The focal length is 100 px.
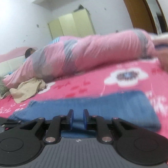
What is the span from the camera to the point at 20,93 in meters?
0.571

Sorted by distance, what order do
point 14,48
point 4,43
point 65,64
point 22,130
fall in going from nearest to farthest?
1. point 22,130
2. point 65,64
3. point 4,43
4. point 14,48

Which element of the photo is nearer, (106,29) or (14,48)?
(14,48)

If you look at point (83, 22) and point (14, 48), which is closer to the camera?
point (14, 48)

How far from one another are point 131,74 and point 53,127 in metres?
0.502

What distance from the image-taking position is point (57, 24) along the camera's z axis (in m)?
1.990

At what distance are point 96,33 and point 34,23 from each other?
151.8 cm

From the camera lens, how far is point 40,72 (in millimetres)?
718

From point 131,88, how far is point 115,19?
2.434m

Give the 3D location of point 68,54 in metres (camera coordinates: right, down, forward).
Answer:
(-0.113, -0.212, 0.678)

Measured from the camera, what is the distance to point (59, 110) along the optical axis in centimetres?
29.4

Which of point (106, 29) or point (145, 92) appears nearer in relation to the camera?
point (145, 92)

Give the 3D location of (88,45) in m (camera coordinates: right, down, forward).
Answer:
(0.035, -0.277, 0.662)

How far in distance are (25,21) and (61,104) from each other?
79.59 inches

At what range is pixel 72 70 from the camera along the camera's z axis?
2.488 ft

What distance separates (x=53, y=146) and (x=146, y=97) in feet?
0.867

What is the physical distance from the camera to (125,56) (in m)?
0.679

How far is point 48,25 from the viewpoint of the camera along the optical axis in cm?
208.0

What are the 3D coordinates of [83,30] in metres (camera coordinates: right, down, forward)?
(-0.008, -1.246, 1.988)

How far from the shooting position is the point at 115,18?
6.489 ft

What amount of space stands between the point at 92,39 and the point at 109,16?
2.024 metres

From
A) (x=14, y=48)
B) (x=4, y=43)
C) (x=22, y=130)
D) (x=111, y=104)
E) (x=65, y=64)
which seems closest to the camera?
(x=22, y=130)

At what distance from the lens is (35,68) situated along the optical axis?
69.8 cm
